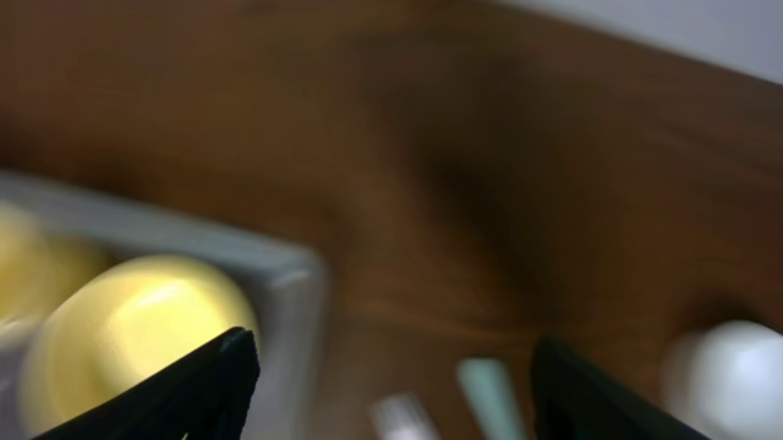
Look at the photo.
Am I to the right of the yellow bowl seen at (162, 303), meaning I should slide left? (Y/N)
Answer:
Y
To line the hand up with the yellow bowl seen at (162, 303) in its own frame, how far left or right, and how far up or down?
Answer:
left 0.157 m, then down 0.096 m
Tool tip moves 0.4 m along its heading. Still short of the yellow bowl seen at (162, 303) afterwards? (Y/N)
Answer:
N
